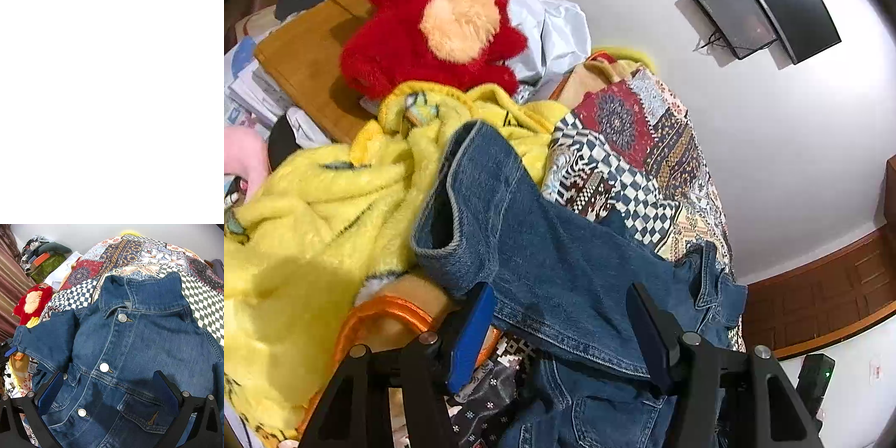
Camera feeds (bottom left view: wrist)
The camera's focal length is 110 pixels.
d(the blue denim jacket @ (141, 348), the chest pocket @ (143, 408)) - 107 mm
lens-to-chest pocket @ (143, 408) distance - 141 mm
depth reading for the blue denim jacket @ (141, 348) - 183 mm
